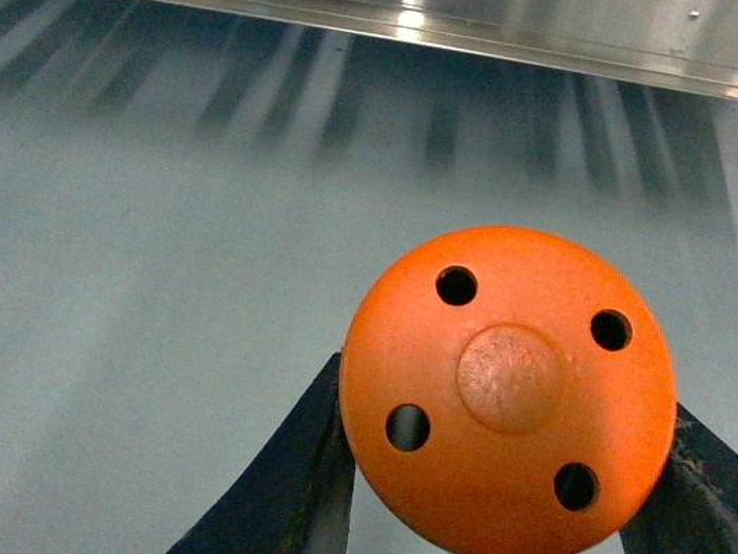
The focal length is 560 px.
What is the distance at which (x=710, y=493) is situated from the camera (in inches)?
2.54

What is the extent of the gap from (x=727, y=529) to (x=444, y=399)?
3.6cm

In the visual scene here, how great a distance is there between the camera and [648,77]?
1.915 ft

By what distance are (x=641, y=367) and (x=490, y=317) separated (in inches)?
0.83

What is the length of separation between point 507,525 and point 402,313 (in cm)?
3.0

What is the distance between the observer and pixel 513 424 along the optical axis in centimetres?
6.9

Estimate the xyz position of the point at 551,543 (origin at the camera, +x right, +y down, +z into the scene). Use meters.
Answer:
(0.023, 0.033, 0.068)

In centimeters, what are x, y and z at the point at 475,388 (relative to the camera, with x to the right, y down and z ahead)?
(1.4, 1.4, 7.0)

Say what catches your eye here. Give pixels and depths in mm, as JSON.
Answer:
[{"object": "orange cap", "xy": [507, 395], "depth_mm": 69}]

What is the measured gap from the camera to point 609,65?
1.898 ft

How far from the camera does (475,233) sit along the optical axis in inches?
3.11

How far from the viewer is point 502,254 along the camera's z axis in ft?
0.248

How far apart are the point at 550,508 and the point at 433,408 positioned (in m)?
0.019

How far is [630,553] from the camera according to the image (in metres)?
0.081

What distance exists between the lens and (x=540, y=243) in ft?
0.250
